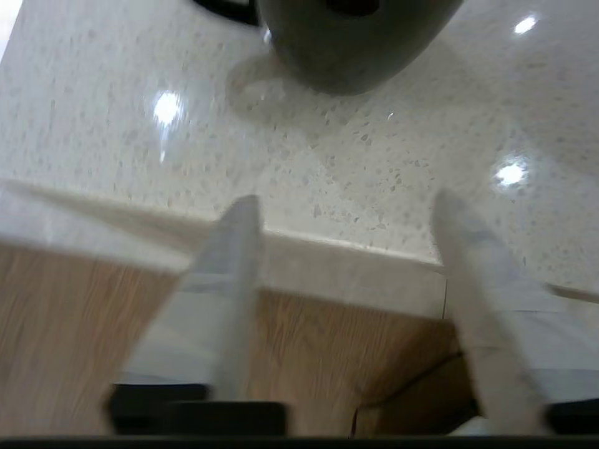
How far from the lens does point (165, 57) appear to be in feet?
0.68

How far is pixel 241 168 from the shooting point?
0.656 ft

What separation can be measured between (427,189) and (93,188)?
0.16 metres

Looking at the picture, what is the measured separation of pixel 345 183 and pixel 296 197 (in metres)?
0.03

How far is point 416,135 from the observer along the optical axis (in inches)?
7.93

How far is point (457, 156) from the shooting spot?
0.20 m

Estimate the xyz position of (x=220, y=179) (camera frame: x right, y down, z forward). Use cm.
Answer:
(-3.8, -2.2, 20.0)

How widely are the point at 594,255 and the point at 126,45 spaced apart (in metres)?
0.26

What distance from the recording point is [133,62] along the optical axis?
0.21 meters

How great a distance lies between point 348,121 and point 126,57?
4.57 inches

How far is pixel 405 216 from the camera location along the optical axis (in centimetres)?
19.6

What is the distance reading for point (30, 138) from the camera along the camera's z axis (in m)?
0.20

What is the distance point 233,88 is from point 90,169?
0.08 metres

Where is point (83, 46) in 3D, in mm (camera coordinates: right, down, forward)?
(-109, -90, 208)

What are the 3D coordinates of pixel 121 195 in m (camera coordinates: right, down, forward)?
(-0.086, -0.014, 0.200)

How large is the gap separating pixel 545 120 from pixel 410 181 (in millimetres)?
79

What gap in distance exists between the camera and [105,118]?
0.20m

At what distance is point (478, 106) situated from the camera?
0.20 meters
